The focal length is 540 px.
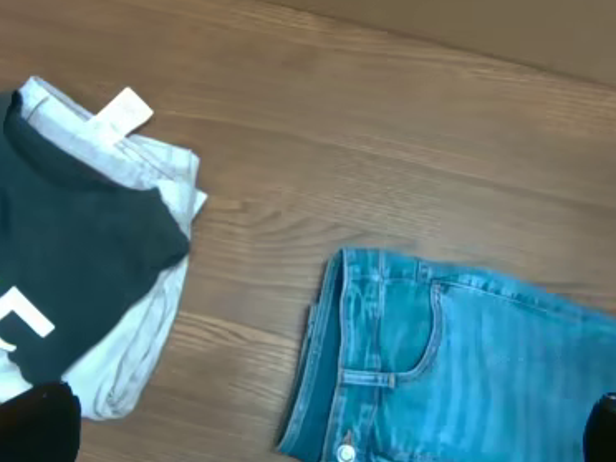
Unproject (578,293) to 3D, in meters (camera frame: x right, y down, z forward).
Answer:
(0.286, 0.067, 0.552)

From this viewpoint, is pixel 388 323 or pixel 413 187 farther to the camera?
pixel 413 187

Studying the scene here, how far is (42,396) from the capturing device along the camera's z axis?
88mm

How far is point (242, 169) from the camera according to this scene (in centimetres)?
57.9

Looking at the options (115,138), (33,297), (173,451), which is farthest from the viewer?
(115,138)

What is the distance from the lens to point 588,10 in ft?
1.761

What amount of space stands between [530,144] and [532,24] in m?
0.133

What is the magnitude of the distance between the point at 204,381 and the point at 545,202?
40.6 cm

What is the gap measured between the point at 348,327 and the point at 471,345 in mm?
121

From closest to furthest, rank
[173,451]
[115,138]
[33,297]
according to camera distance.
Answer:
[33,297], [173,451], [115,138]

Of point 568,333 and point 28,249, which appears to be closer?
point 28,249

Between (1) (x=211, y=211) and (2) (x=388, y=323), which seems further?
(1) (x=211, y=211)

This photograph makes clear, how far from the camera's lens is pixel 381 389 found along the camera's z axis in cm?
47.5

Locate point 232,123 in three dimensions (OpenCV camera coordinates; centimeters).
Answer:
(-8.2, -11.8, 59.5)

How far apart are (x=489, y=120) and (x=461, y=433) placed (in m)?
0.346

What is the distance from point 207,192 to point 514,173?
338 mm

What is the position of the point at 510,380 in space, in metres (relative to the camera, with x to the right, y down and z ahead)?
(0.190, 0.140, 0.495)

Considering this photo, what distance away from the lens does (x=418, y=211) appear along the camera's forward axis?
573 millimetres

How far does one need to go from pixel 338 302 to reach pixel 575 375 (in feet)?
0.787

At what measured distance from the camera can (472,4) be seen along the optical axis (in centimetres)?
56.8

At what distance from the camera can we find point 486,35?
60.9 cm

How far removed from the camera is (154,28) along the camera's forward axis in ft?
2.059

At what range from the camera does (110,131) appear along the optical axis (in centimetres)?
55.8
